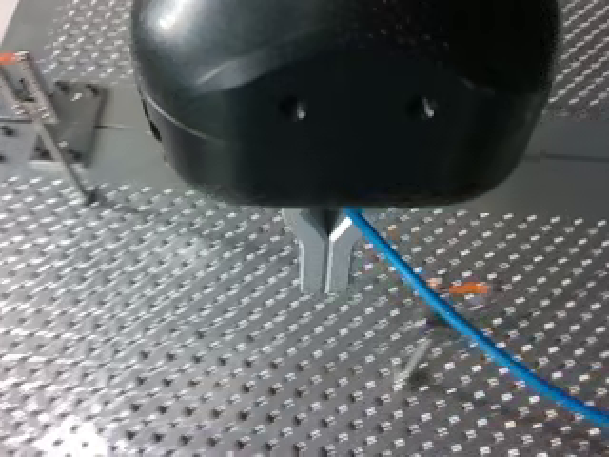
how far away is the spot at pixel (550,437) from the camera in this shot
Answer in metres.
0.417 metres.
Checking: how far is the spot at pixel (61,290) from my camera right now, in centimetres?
46.2 centimetres.
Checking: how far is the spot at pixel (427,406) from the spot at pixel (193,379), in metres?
0.174 metres.
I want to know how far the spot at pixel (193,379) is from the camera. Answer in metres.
0.428 metres.
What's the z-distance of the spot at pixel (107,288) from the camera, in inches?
18.3 inches.
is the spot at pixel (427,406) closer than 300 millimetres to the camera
Nope.
